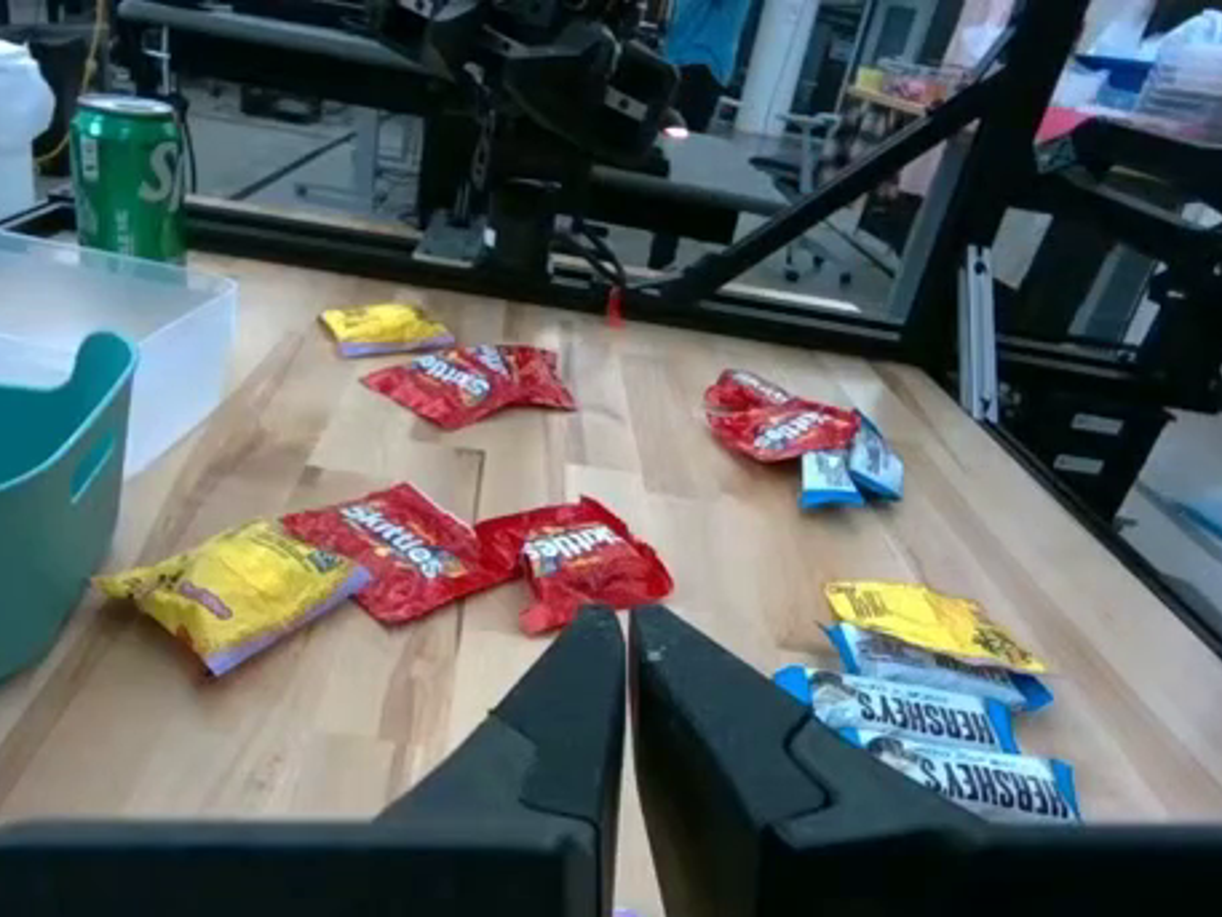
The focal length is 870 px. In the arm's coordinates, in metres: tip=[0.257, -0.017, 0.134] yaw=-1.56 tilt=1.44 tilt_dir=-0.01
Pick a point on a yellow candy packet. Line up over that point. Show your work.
Yellow candy packet: pixel (233, 592)
Spot straight below the gripper: below the picture
Error right in the picture ≈ -0.101 m
Error up in the picture ≈ 0.165 m
Picture right, in the arm's axes = (cos(yaw), sin(yaw)) = (cos(-1.56), sin(-1.56)) = (0.011, -1.000)
Picture up, in the arm's axes = (-sin(yaw), cos(yaw)) = (1.000, 0.011)
Move = error right × picture right + error up × picture up = -0.101 × (0.011, -1.000) + 0.165 × (1.000, 0.011) = (0.164, 0.103) m
New position = tip + move = (0.257, -0.017) + (0.164, 0.103) = (0.421, 0.086) m
Distance to move = √(0.164² + 0.103²) = 0.194 m
Lined up before moving (within 0.02 m)? 0.194 ≥ 0.02, so no
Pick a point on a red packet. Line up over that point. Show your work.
Red packet: pixel (578, 552)
Spot straight below the gripper: below the picture
Error right in the picture ≈ 0.026 m
Error up in the picture ≈ 0.234 m
Picture right, in the arm's axes = (cos(yaw), sin(yaw)) = (cos(-1.56), sin(-1.56)) = (0.011, -1.000)
Picture up, in the arm's axes = (-sin(yaw), cos(yaw)) = (1.000, 0.011)
Move = error right × picture right + error up × picture up = 0.026 × (0.011, -1.000) + 0.234 × (1.000, 0.011) = (0.234, -0.023) m
New position = tip + move = (0.257, -0.017) + (0.234, -0.023) = (0.491, -0.040) m
Distance to move = √(0.234² + (-0.023)²) = 0.235 m
Lined up before moving (within 0.02 m)? 0.235 ≥ 0.02, so no
